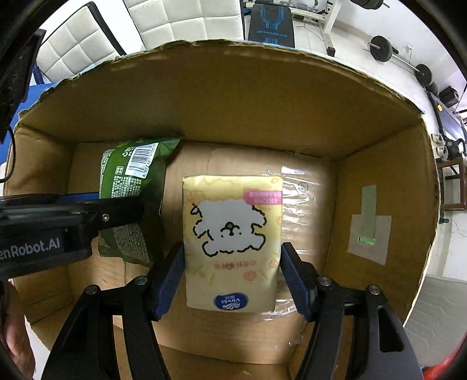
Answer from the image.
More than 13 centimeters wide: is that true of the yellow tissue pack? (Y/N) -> N.
